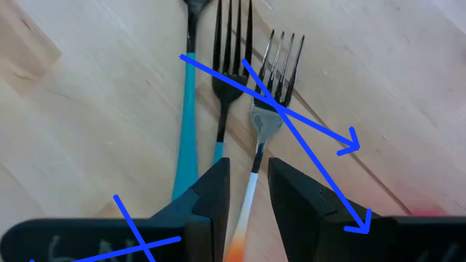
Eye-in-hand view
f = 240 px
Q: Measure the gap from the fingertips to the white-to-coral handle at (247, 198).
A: 4.7 cm
